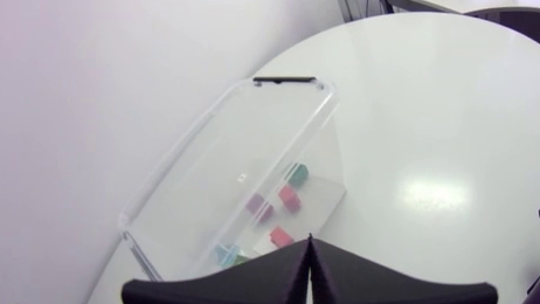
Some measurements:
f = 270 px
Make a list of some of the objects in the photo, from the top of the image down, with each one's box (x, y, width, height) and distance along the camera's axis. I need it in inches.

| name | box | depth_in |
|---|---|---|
| clear plastic box | [119, 78, 226, 203] | 17.4 |
| green block | [288, 164, 21, 24] | 11.4 |
| red block | [279, 185, 21, 28] | 11.3 |
| purple block | [247, 194, 27, 28] | 8.7 |

